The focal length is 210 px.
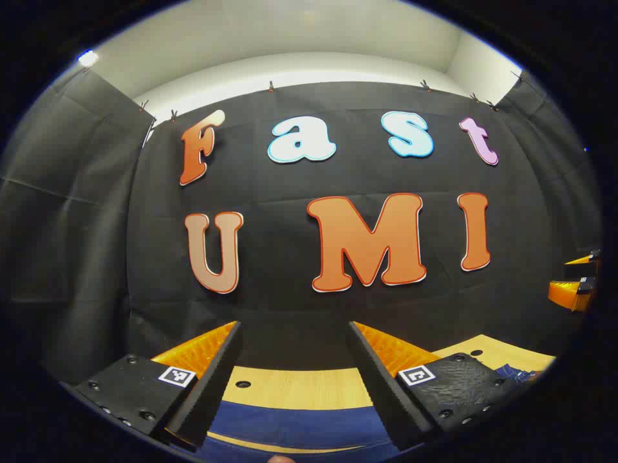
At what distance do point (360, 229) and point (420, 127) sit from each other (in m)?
0.444

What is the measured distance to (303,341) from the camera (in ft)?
1.917

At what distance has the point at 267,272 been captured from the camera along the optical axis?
59.0 centimetres

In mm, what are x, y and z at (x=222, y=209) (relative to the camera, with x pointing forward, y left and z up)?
(602, 270, 78)

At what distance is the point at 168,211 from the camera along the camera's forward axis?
611mm

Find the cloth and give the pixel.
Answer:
[295, 425]

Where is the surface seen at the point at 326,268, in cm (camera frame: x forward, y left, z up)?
(54.6, -4.9, -11.3)

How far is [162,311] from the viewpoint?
0.582 m

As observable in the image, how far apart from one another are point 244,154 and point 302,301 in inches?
22.09

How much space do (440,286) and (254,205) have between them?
639 mm

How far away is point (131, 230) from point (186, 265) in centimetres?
31.3

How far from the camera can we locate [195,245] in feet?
1.948

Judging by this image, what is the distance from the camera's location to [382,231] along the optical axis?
21.32 inches

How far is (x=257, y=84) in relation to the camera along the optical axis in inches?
26.00

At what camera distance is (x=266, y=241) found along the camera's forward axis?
0.598 m
